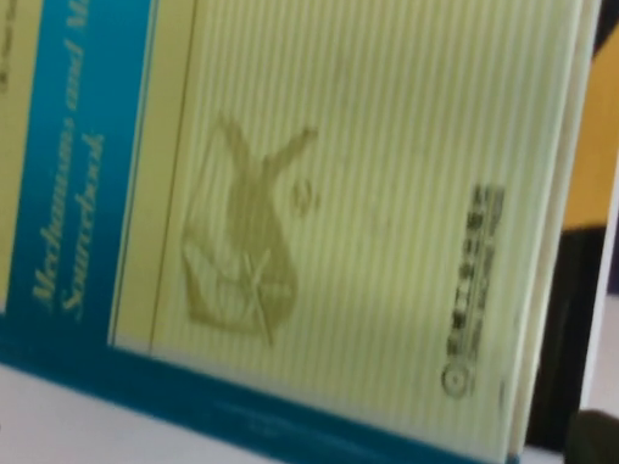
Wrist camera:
What distance separates the surface at x=545, y=428 from the camera? Depth: 17.6 centimeters.
does the surface at x=595, y=146 sit closer to the lens than the surface at x=590, y=436 does No
Which has the larger distance to the camera, the surface at x=600, y=425 or the surface at x=614, y=186? Looks like the surface at x=614, y=186.
Can you tell how far the surface at x=545, y=412 is from the camera? 17.6 centimeters or so.
